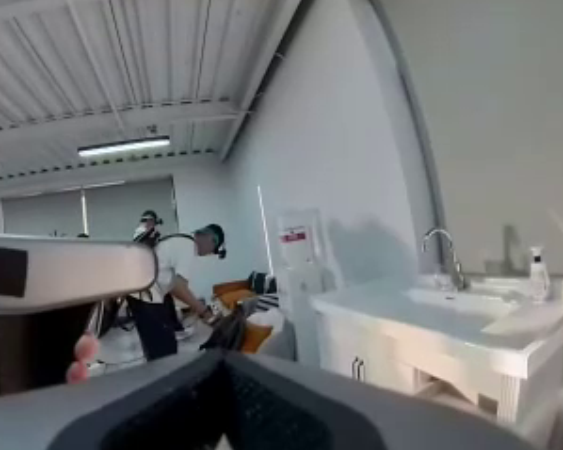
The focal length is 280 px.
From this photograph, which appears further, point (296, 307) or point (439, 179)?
point (296, 307)

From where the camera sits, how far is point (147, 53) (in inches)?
84.05

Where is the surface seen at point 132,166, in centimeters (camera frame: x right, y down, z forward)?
(-236.7, -93.9, 409.3)

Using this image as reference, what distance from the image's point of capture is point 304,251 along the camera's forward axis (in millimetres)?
2323

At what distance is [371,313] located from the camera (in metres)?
0.988

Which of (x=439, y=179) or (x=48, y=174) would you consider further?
(x=48, y=174)

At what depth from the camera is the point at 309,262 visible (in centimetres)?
232.2

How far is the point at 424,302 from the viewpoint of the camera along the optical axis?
3.813 feet

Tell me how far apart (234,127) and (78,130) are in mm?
2093

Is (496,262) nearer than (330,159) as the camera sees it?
Yes

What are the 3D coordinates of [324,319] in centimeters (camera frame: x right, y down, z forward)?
(20.7, 43.7, 130.5)

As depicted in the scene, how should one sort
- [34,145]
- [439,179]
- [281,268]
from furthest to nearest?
[34,145]
[281,268]
[439,179]

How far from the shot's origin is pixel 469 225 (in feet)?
3.989

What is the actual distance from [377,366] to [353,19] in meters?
1.774

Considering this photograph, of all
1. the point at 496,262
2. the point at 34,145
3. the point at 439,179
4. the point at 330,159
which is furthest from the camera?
the point at 34,145

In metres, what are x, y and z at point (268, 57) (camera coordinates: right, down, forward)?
(-0.086, -1.545, 2.386)

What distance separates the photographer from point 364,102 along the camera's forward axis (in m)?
1.551

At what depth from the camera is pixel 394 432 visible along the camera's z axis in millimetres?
59

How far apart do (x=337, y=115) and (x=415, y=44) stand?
665 mm

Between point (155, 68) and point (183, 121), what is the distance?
0.898 metres

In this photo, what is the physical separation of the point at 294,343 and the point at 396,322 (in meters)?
1.404

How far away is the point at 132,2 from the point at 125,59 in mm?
690

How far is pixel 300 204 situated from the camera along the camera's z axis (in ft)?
8.506
